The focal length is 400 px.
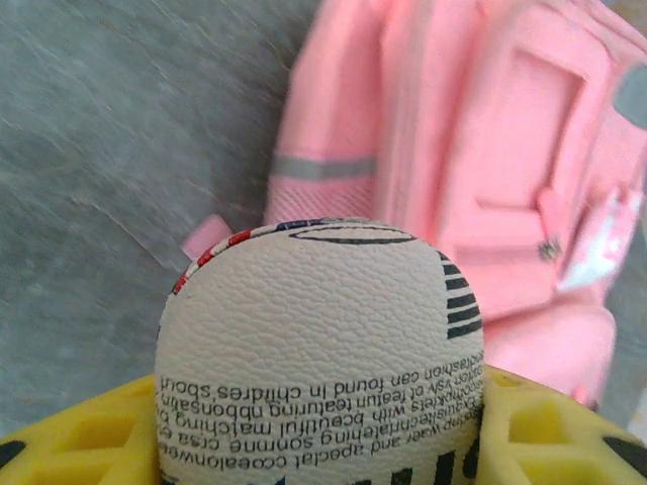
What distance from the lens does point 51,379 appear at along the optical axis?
0.611ft

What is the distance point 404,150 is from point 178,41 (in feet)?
0.395

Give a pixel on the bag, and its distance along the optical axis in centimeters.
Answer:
(485, 182), 19.6 centimeters

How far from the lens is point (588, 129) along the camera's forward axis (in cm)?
23.1

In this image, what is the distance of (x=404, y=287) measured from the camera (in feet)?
0.223

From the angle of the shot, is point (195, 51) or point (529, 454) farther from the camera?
point (195, 51)

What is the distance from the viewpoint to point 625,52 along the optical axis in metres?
0.228

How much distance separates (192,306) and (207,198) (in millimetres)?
156

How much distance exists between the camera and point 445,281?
0.072 meters

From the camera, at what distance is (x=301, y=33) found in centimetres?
22.3

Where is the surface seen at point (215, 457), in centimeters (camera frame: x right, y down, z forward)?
(-1.5, 3.2, 5.8)

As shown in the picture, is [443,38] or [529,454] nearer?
[529,454]

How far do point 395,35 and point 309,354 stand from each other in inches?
6.34

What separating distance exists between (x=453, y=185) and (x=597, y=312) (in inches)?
8.54

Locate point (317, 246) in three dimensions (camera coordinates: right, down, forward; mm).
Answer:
(0, 0, 66)

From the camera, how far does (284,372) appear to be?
0.198ft

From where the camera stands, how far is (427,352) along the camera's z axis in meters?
0.067

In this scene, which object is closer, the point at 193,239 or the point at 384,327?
the point at 384,327

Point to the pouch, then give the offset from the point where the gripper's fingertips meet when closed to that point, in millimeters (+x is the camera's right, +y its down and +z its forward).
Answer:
(318,344), offset (-1, -19, -32)
